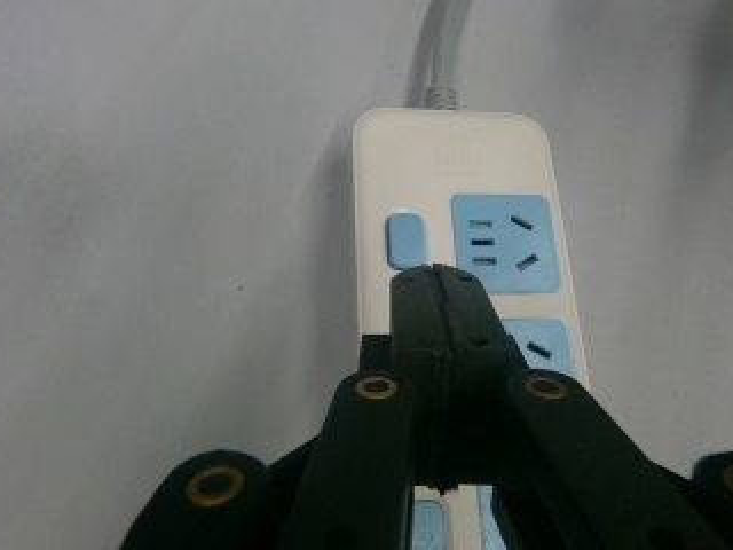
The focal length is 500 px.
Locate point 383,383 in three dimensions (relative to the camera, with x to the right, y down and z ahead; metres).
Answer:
(0.003, 0.016, 0.073)

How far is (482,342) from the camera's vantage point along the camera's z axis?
77 mm

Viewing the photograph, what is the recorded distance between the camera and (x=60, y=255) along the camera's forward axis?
17.7cm

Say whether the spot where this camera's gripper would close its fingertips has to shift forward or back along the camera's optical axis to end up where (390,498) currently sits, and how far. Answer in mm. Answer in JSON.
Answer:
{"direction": "back", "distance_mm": 61}

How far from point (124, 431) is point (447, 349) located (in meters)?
0.132

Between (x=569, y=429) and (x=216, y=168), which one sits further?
(x=216, y=168)

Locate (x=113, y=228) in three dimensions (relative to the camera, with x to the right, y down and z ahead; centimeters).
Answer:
(-9.1, -1.7, 18.2)

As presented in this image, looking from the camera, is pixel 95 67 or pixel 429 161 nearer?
pixel 429 161

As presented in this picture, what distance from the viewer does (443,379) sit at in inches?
2.97

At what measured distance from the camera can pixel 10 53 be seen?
0.651 ft

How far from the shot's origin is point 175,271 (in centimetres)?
17.9

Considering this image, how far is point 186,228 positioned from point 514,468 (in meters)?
0.151

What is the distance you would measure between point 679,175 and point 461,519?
173 millimetres

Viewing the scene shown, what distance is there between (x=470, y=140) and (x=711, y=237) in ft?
0.388

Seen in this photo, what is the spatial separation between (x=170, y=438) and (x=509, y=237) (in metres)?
0.129

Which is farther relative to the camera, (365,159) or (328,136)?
(328,136)

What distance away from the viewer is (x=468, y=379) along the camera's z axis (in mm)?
75

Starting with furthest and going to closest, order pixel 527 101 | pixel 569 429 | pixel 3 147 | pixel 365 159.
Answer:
pixel 527 101
pixel 3 147
pixel 365 159
pixel 569 429

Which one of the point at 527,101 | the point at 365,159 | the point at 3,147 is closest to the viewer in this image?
the point at 365,159

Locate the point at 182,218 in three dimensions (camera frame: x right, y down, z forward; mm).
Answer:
(-68, -21, 185)

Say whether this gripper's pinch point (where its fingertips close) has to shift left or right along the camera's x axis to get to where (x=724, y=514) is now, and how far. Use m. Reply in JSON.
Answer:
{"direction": "right", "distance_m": 0.025}

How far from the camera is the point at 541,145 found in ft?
0.571

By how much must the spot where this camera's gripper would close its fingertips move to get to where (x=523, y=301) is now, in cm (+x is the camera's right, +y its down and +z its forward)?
(3.6, 0.1, 4.3)

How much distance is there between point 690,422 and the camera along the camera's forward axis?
180mm

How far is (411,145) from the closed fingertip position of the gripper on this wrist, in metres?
0.076

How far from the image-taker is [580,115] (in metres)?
0.215

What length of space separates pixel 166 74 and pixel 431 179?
11.9cm
